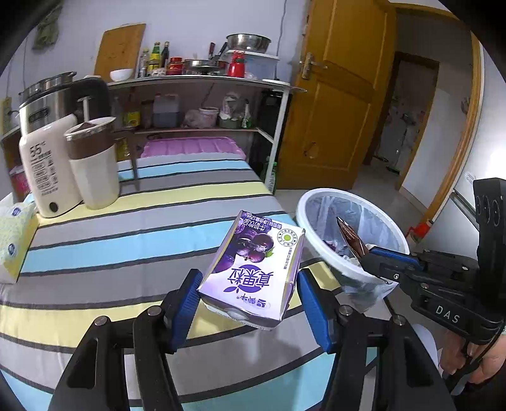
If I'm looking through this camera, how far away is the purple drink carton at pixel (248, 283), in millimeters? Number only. 109
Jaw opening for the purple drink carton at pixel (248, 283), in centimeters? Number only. 5.2
